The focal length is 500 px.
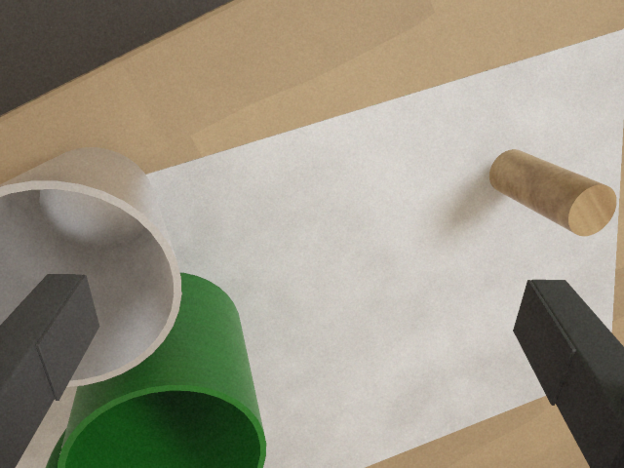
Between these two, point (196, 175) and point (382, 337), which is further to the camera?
point (382, 337)

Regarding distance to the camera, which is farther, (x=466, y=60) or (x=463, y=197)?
(x=463, y=197)

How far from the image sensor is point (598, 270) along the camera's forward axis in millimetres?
388

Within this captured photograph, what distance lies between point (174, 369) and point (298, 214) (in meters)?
0.124

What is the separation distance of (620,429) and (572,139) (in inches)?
11.84

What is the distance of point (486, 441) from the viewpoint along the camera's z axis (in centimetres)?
44.0

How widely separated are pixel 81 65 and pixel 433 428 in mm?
830

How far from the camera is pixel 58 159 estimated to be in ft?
0.726

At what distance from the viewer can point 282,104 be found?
27.8 centimetres

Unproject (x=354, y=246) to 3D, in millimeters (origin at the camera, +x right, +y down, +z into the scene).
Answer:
(28, 8, 325)

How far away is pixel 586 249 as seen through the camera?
0.376 m

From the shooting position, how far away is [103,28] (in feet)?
2.842

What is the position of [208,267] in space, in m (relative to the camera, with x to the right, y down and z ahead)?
(-0.064, 0.021, 0.305)

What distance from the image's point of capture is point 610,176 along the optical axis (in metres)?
0.354

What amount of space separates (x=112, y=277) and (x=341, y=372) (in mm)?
183

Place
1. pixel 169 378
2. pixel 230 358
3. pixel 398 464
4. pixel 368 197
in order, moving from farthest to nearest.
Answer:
pixel 398 464 > pixel 368 197 > pixel 230 358 > pixel 169 378

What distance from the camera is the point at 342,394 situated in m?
0.374

